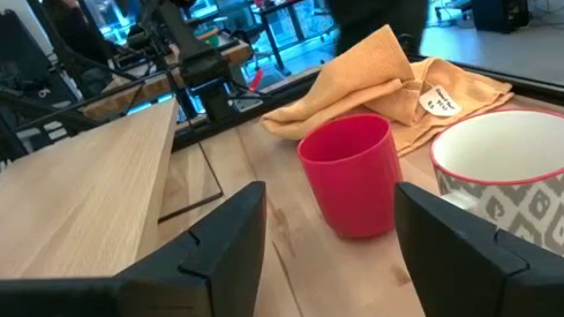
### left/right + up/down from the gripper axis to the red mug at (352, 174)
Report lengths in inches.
1.1 inches right, 3.1 inches down

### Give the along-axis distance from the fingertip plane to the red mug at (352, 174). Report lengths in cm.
About 17.6 centimeters

